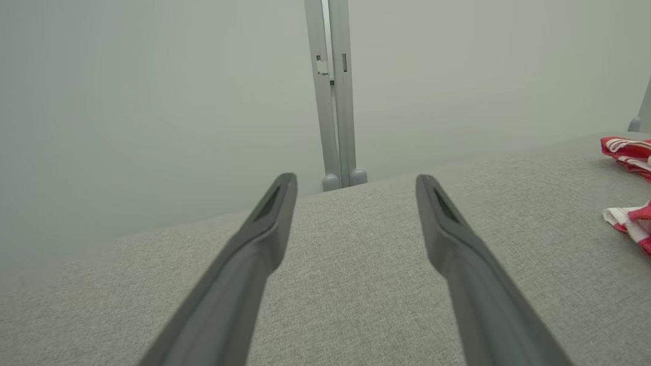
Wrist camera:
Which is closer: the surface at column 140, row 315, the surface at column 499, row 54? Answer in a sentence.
Depth-wise, of the surface at column 140, row 315 and the surface at column 499, row 54, the nearer is the surface at column 140, row 315.
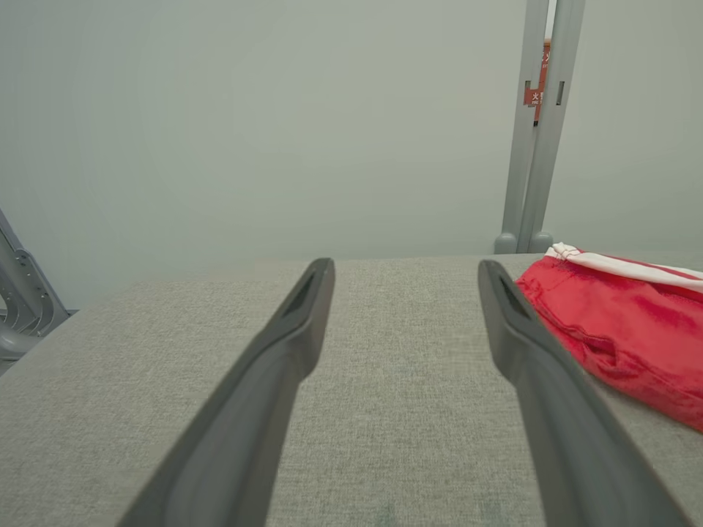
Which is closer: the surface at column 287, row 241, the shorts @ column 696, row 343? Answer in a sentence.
Depth-wise, of the surface at column 287, row 241 and the shorts @ column 696, row 343, the nearer is the shorts @ column 696, row 343.
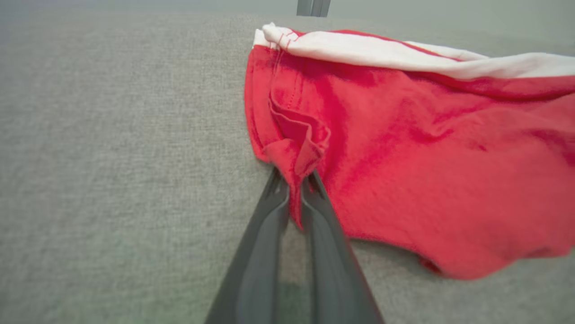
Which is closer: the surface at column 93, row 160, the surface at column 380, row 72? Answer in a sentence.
Depth-wise, of the surface at column 93, row 160 and the surface at column 380, row 72, the nearer is the surface at column 93, row 160.
